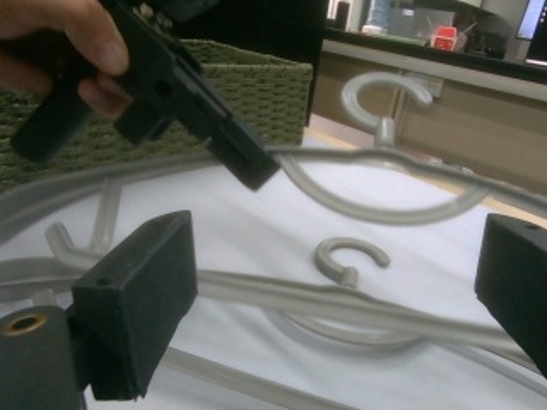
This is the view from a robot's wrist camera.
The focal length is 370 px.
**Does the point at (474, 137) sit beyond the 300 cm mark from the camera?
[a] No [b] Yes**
a

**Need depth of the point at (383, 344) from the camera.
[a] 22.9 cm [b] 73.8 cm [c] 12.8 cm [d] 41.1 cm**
a

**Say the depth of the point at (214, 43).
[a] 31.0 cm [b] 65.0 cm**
b

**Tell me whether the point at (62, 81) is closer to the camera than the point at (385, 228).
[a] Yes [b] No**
a

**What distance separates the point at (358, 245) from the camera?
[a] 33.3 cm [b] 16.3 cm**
a

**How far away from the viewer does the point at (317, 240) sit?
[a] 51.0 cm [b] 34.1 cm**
b

